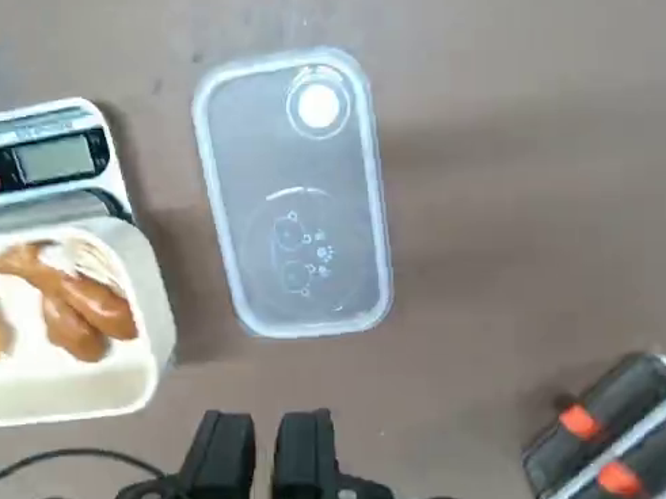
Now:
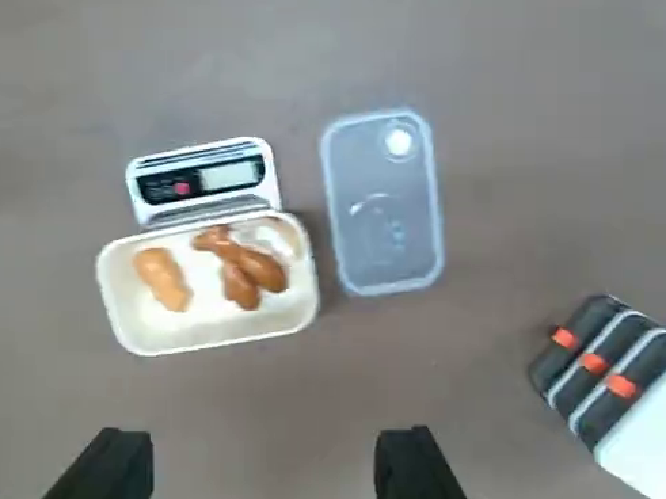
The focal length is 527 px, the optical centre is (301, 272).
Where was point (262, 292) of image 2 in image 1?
[105, 336]
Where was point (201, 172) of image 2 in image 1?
[16, 154]
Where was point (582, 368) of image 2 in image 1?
[601, 483]
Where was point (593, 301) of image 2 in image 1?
[631, 363]
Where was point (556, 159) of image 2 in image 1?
[582, 136]
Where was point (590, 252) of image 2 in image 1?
[631, 288]
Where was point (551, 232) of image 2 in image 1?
[567, 255]
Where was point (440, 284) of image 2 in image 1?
[388, 323]
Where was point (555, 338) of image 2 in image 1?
[565, 419]
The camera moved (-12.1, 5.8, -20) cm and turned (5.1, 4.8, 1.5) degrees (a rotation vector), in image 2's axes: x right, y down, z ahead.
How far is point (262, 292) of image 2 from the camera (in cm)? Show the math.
Match in image 1: (105, 336)
Lens distortion: small
Without the rotation = (105, 336) rotated by (-5.1, -4.8, -1.5) degrees = (52, 394)
Parallax in x = 52 − 262 = -210 px
Pixels from centre = 52 − 301 = -249 px
Depth = (focal length × move right − pixels from centre × move ahead) / parallax = (527 × (-12.1) − (-249) × (-20)) / (-210) = (-6376.7 − 4980) / (-210) = -11356.7 / (-210) = 54.1 cm
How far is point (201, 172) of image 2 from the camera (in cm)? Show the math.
Match in image 1: (16, 154)
Lens distortion: small
Without the rotation = (16, 154) rotated by (-5.1, -4.8, -1.5) degrees = (-41, 206)
Parallax in x = -41 − 201 = -242 px
Pixels from centre = -41 − 301 = -342 px
Depth = (focal length × move right − pixels from centre × move ahead) / parallax = (527 × (-12.1) − (-342) × (-20)) / (-242) = (-6376.7 − 6840) / (-242) = -13216.7 / (-242) = 54.6 cm
